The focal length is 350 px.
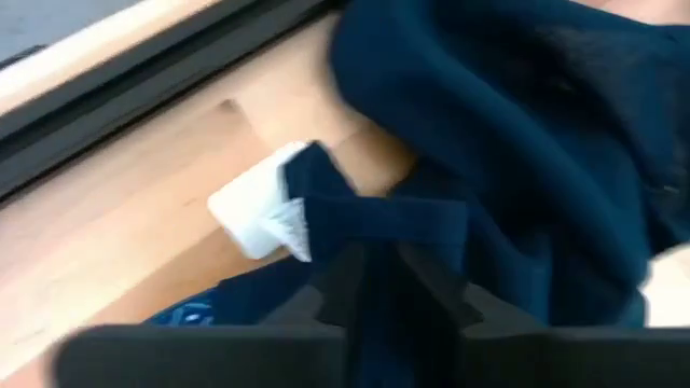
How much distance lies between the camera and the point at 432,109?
0.139m

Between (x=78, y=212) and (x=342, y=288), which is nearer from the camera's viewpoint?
(x=342, y=288)

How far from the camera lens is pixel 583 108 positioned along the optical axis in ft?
0.505

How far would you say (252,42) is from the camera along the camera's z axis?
0.142 metres

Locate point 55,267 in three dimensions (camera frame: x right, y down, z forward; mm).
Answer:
(-116, 28, 136)

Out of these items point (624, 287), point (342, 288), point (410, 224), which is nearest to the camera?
point (342, 288)

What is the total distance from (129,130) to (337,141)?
9.0 centimetres

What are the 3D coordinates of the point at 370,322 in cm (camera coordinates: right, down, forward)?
(0.7, 3.7, 10.3)

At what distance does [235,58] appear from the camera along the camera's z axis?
0.145 m

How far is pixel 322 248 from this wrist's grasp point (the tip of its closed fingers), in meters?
0.018

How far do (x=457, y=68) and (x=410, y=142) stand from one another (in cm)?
3.5

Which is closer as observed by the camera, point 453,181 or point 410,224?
point 410,224

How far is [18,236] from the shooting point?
133mm

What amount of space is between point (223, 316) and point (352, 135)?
0.323ft

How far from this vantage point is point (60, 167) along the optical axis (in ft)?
0.450

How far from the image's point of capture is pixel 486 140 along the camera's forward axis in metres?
0.136

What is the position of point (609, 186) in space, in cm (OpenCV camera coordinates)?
(10.9, -0.5, 14.4)

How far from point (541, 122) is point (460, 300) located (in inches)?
4.37

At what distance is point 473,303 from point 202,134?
0.132m

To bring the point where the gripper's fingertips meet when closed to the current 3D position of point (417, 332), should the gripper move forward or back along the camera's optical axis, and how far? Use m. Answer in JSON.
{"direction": "back", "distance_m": 0.027}

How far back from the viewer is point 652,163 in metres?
0.157

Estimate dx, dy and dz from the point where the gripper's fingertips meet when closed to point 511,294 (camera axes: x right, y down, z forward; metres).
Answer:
(0.050, 0.017, 0.018)

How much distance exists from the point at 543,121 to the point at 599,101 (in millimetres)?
28

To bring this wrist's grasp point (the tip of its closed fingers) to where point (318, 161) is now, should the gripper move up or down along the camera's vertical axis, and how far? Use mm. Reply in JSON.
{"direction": "up", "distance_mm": 33}

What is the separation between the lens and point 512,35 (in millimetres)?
146

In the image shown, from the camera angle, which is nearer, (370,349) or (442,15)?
(370,349)

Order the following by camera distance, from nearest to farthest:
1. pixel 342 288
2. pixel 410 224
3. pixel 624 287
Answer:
1. pixel 342 288
2. pixel 410 224
3. pixel 624 287
